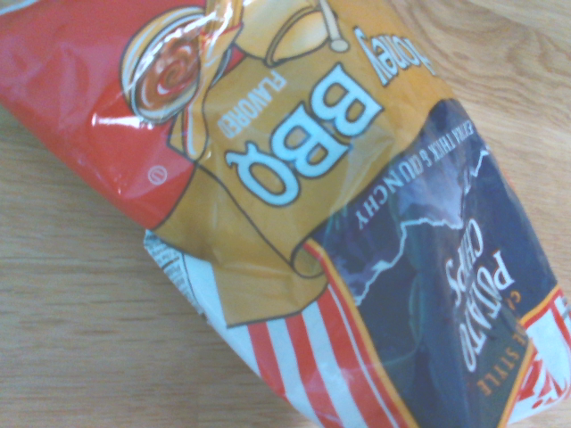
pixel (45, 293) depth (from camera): 139 mm
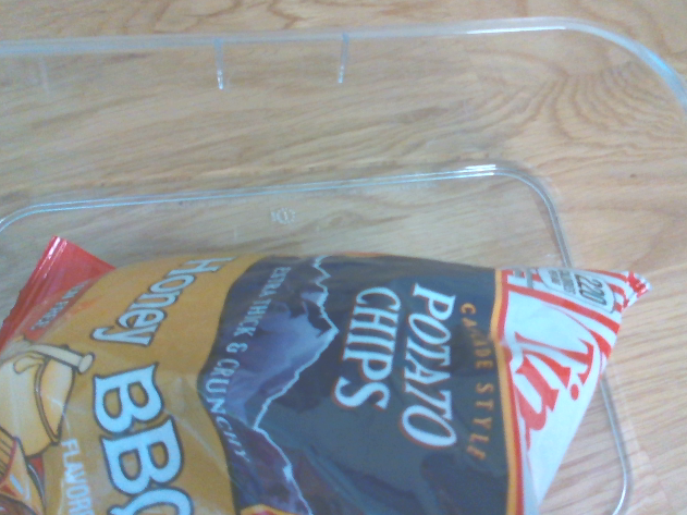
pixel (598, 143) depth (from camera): 302 mm
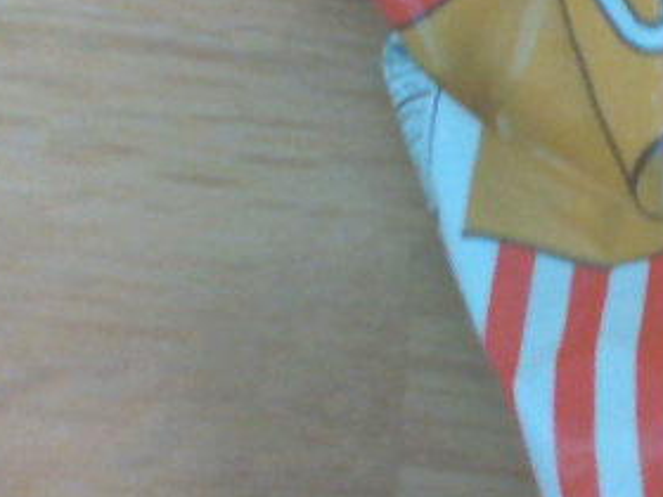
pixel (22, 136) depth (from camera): 177 mm
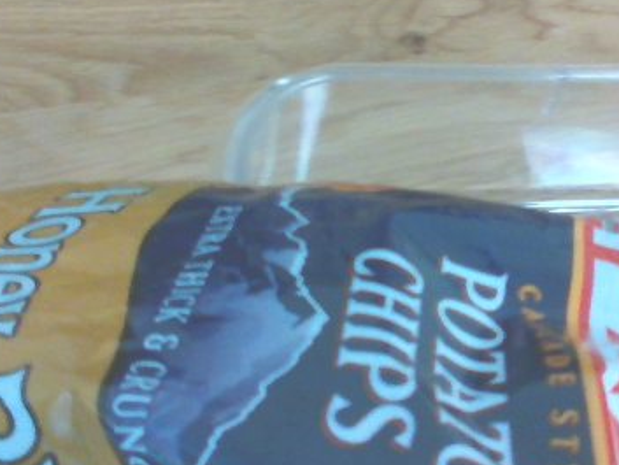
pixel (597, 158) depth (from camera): 422 mm
